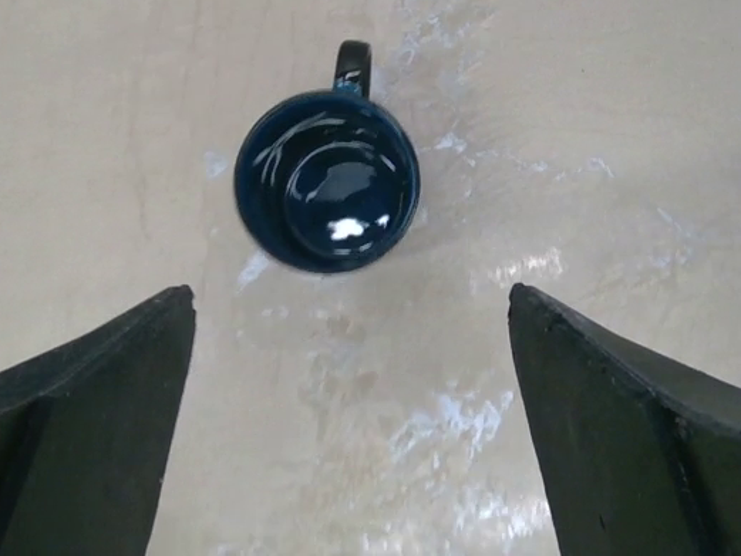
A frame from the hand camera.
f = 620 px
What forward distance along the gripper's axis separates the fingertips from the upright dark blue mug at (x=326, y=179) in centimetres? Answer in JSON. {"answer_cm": 19.3}
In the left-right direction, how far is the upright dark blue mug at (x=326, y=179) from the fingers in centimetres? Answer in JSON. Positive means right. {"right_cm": -1.5}
